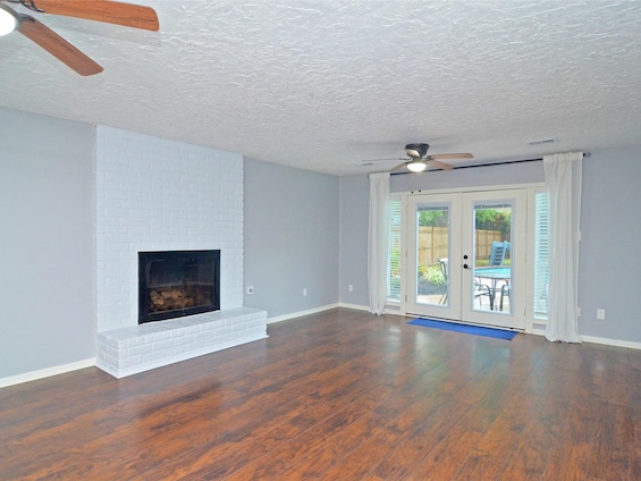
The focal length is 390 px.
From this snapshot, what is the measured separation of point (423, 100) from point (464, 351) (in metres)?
3.05

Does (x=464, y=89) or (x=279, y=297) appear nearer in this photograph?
(x=464, y=89)

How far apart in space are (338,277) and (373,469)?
5209 mm

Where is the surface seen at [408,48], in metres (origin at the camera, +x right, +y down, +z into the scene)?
(0.52, -1.14, 2.31)

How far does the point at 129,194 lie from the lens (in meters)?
4.35

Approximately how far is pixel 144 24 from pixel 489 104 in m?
2.77

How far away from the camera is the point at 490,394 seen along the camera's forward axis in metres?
3.46

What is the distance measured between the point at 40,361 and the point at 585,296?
250 inches

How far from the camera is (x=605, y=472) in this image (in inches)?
92.5

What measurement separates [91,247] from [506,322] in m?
5.56

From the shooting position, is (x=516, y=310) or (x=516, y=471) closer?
(x=516, y=471)

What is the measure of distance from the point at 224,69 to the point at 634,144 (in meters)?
4.92

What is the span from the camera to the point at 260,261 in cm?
598

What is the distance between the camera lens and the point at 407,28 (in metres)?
2.10

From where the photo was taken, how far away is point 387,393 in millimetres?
3465

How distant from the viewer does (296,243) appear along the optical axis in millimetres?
6582

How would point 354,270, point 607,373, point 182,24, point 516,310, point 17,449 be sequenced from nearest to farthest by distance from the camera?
point 182,24
point 17,449
point 607,373
point 516,310
point 354,270

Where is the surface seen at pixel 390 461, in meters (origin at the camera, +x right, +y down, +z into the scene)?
(0.44, 1.37, 2.44)

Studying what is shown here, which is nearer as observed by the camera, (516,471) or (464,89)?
(516,471)

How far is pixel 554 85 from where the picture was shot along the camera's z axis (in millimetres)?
2875

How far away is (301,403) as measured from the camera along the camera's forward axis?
10.6 ft

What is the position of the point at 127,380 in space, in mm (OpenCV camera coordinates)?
(-1842, 1337, 3708)

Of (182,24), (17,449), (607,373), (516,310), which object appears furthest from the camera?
(516,310)
